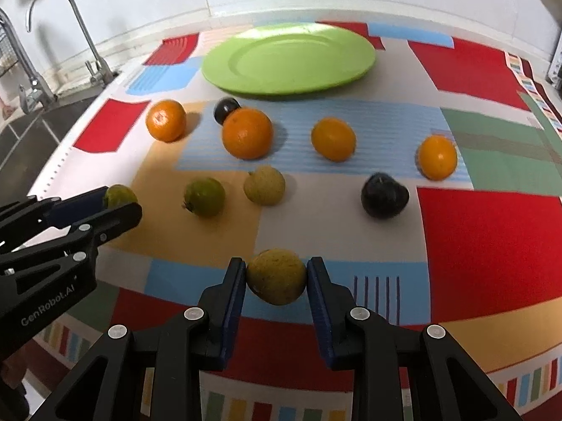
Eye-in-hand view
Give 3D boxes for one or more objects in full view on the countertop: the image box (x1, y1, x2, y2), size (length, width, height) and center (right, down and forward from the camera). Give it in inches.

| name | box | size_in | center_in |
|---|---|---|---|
| dark purple fruit | [361, 172, 410, 219] | [1.1, 0.9, 0.9] | [2.5, -0.2, 6.1] |
| orange fruit | [311, 117, 357, 162] | [1.2, 1.0, 1.0] | [1.5, -1.9, 7.2] |

